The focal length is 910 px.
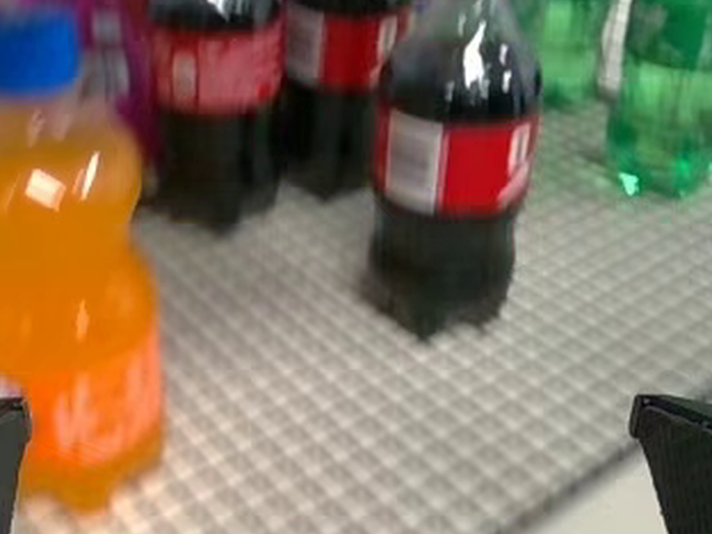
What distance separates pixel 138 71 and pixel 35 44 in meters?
0.253

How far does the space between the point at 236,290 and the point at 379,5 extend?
5.28 inches

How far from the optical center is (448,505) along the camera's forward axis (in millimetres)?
293

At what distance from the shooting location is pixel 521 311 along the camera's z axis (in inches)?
15.04

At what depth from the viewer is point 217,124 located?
37.5 centimetres

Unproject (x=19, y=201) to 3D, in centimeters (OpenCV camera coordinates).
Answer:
(-8.3, -1.6, 21.6)

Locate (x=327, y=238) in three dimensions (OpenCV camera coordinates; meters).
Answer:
(-0.014, -0.013, 0.416)

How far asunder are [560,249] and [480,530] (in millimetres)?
172

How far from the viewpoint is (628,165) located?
1.509 feet

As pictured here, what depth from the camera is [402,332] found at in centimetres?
36.5

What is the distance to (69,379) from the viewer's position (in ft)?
0.786

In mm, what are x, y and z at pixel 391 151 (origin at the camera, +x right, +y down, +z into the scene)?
(12, -40, 325)

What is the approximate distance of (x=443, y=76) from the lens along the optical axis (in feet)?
1.015

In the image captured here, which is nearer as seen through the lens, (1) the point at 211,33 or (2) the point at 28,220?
(2) the point at 28,220

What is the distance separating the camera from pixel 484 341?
363 mm

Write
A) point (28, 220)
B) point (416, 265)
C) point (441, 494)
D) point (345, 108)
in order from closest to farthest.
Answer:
point (28, 220) < point (441, 494) < point (416, 265) < point (345, 108)

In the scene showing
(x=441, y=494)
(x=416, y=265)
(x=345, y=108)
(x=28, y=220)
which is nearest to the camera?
(x=28, y=220)

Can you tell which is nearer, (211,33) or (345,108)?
(211,33)

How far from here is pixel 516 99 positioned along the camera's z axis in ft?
1.030

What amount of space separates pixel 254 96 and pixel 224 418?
137 millimetres

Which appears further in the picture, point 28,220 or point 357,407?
point 357,407

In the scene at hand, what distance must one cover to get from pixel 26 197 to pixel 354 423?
15.1cm

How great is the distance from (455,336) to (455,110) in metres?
0.097
